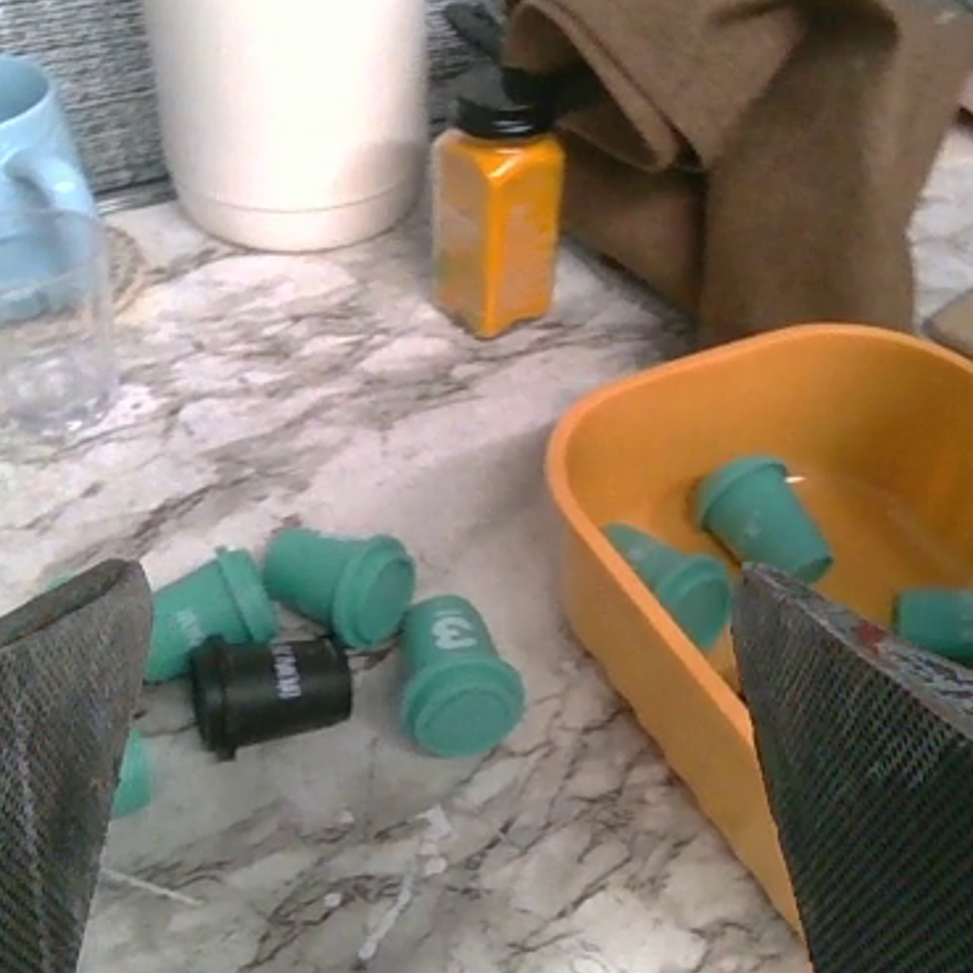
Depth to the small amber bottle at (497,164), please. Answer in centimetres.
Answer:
Close to 40.7 centimetres.
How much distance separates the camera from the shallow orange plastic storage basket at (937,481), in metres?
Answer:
The camera is 0.363 metres from the shallow orange plastic storage basket at (937,481).
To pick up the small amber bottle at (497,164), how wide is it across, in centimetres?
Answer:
My estimate is 5.3 centimetres.
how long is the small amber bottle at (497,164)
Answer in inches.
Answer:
It's 4.3 inches long.
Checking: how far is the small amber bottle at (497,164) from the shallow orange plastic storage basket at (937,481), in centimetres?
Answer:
It's about 20.2 centimetres.
